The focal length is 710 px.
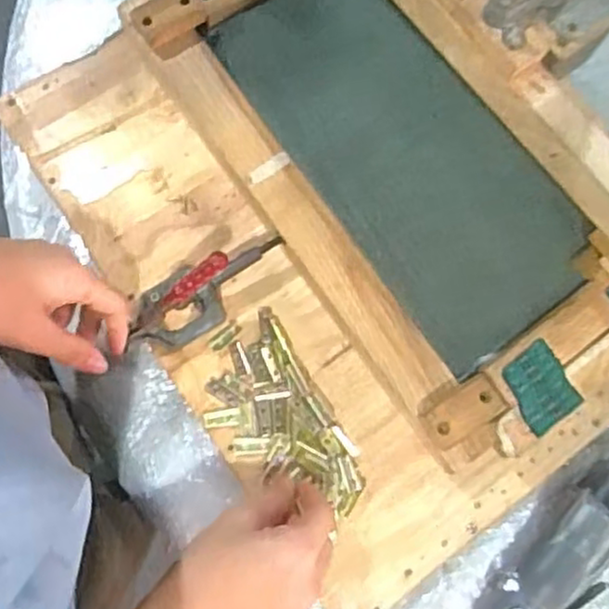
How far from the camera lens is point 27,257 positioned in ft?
1.575

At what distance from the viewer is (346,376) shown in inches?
23.39

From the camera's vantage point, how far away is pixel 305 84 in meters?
0.587

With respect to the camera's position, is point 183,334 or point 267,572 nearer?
point 267,572

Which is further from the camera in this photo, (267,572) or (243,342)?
(243,342)

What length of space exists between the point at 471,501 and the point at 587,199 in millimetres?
253

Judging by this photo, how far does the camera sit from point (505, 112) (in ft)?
1.797

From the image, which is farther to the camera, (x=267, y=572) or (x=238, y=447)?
(x=238, y=447)

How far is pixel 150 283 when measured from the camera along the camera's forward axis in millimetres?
603

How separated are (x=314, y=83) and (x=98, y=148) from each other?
0.199 meters

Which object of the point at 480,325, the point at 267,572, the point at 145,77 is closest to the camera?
the point at 267,572

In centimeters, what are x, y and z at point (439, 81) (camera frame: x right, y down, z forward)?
(11.3, -18.6, 57.7)

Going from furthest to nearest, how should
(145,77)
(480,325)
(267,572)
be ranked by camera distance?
(145,77)
(480,325)
(267,572)

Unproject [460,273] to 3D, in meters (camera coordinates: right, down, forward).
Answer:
(0.123, -0.025, 0.563)

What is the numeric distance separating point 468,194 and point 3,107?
416mm

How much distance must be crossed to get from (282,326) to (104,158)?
0.217 m

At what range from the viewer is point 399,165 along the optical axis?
56.9cm

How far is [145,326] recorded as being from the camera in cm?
56.9

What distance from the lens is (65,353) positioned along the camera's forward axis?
502 mm

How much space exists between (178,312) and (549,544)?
13.44 inches

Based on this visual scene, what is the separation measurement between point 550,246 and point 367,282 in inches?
5.75

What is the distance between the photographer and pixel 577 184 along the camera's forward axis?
535 millimetres

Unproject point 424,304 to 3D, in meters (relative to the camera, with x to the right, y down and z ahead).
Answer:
(0.095, -0.001, 0.565)
